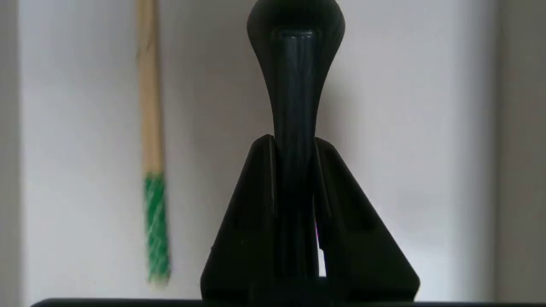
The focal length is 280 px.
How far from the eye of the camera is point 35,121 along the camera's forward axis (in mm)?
195

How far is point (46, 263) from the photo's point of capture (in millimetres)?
198

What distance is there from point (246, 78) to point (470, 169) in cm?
17.4

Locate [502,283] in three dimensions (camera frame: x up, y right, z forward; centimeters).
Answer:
(-9.2, 16.1, 19.4)

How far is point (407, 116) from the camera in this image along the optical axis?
202 millimetres

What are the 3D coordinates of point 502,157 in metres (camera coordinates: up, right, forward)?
(-0.004, 0.164, 0.197)

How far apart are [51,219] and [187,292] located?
0.109m

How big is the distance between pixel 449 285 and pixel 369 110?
14.0 centimetres

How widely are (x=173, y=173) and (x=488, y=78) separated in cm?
23.3

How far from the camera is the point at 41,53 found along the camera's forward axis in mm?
192

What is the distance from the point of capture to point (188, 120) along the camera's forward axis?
199 mm

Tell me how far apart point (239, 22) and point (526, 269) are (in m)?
0.249

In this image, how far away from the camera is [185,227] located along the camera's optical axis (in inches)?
7.84

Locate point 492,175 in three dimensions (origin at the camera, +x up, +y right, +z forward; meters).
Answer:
(-0.017, 0.158, 0.199)

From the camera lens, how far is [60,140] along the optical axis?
0.196 meters

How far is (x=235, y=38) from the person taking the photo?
0.194 meters

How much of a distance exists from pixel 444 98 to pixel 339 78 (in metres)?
0.079

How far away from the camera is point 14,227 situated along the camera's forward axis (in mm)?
191
